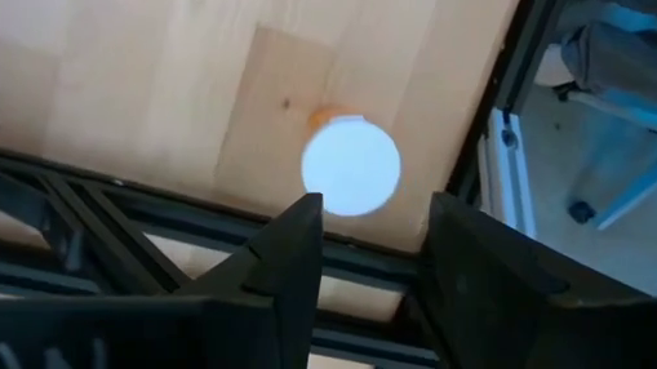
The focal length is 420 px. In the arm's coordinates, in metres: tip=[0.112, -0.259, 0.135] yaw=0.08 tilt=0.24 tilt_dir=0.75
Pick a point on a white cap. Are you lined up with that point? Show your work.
White cap: pixel (350, 168)
Going straight down, the gripper lands at: (324, 147)
Gap right in the picture: about 0.011 m
Gap up in the picture: about -0.010 m
Picture right, in the arm's axes = (cos(yaw), sin(yaw)) = (cos(0.08), sin(0.08)) = (0.997, 0.080)
Picture up, in the arm's axes = (-sin(yaw), cos(yaw)) = (-0.080, 0.997)
Move = gap right * picture right + gap up * picture up = 0.011 * (0.997, 0.080) + (-0.010) * (-0.080, 0.997) = (0.012, -0.009) m
New position = tip + move = (0.112, -0.259) + (0.012, -0.009) = (0.124, -0.268) m
Length of the move = sqrt(0.012^2 + (-0.009)^2) = 0.015 m
Lined up (within 0.02 m)? 0.015 < 0.02, so yes
